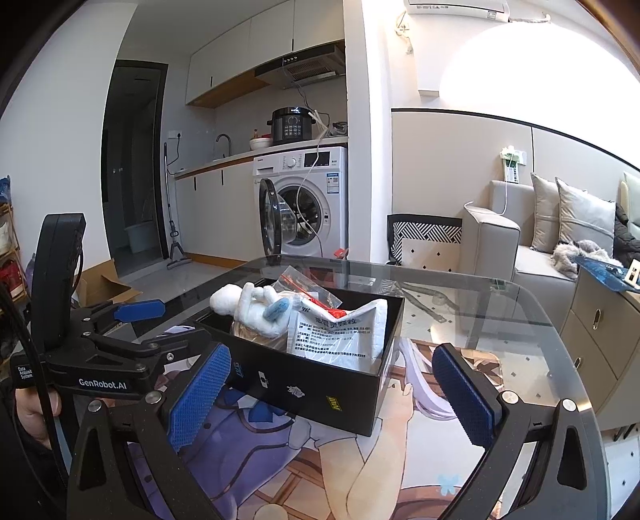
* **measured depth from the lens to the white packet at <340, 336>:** 19.0 centimeters
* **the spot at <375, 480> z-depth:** 12.9 centimeters
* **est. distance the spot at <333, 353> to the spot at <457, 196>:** 163.7 centimeters
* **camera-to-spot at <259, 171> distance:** 137.1 centimeters
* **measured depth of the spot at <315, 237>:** 136.5 centimeters
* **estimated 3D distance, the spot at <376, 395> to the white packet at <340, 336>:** 5.7 centimeters
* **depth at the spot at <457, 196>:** 144.5 centimeters
